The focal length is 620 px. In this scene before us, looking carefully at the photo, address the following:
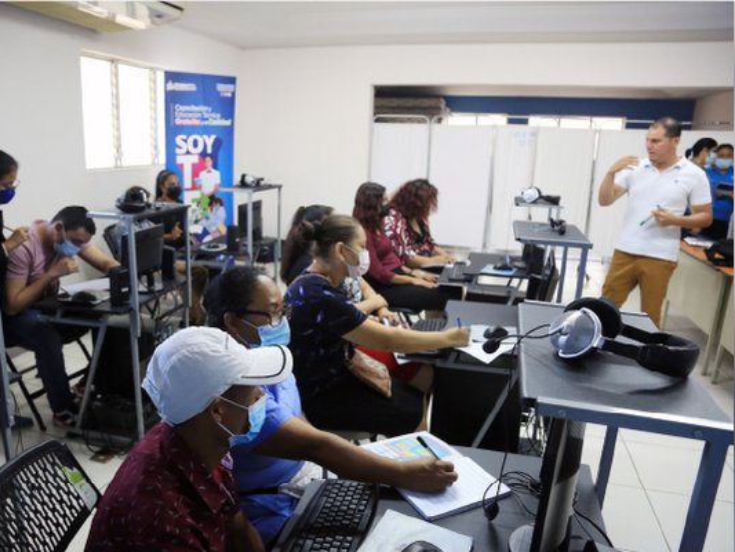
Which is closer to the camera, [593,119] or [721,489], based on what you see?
[721,489]

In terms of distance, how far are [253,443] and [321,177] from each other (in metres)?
6.60

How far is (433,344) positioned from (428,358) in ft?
0.32

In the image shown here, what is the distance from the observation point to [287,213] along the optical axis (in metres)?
8.11

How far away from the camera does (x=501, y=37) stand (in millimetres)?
6878

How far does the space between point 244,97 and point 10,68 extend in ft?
13.4

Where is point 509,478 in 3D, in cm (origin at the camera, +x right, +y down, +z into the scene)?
(34, 48, 152)

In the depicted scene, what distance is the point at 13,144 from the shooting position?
13.2 feet

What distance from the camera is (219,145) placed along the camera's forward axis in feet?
21.4

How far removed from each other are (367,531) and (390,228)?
327cm

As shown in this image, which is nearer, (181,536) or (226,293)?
(181,536)

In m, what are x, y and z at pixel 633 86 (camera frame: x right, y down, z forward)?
(2.88, -2.07, 7.09)

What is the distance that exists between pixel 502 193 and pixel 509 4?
2.69m

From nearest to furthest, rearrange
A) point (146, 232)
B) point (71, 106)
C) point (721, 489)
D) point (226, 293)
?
point (721, 489) < point (226, 293) < point (146, 232) < point (71, 106)

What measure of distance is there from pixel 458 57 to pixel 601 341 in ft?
22.3

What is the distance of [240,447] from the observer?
1.55m

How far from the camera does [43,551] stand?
116cm

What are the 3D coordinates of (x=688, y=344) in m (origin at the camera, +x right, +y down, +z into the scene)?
(0.50, 0.11, 1.02)

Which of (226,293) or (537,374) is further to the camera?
(226,293)

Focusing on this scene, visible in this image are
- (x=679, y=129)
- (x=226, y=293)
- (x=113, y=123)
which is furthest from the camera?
(x=113, y=123)

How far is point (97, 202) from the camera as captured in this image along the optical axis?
5.05m

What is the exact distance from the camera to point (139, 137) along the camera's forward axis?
584 centimetres

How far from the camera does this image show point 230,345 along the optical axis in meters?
1.28
